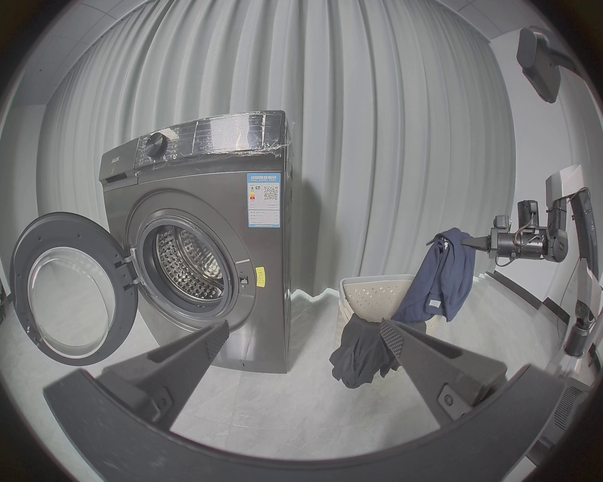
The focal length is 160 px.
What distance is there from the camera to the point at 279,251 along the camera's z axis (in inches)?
13.99

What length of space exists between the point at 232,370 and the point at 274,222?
645 mm

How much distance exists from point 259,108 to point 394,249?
116.5 centimetres

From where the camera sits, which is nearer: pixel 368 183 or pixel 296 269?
pixel 368 183

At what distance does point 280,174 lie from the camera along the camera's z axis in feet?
0.994

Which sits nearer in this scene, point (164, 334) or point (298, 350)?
point (164, 334)

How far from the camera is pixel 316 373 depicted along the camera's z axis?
0.550 metres

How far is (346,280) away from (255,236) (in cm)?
42.4

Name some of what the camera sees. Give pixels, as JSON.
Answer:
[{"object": "washing machine drum", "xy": [189, 263]}]

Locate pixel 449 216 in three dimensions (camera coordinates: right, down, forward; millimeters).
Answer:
(1033, -166, 881)

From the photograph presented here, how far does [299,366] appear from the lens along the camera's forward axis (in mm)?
582

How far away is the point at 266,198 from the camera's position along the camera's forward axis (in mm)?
316

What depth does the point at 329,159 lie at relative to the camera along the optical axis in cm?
77.5

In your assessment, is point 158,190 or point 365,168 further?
point 365,168

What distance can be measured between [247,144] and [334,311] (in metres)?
0.941

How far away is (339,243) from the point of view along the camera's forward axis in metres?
0.988

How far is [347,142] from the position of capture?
798 mm

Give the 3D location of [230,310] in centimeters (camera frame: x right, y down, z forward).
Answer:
(-19.8, 19.6, 41.8)
